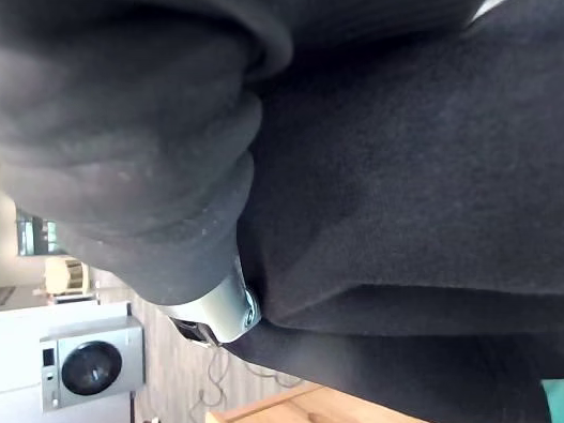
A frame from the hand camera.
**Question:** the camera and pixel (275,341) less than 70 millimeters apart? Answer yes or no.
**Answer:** no

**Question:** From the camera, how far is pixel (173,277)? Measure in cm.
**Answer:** 7.4

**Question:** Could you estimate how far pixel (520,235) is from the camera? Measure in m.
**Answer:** 0.100

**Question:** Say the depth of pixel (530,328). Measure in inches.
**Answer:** 4.2

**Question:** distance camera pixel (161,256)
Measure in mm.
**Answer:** 66

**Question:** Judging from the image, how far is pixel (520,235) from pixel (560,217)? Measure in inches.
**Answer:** 0.4

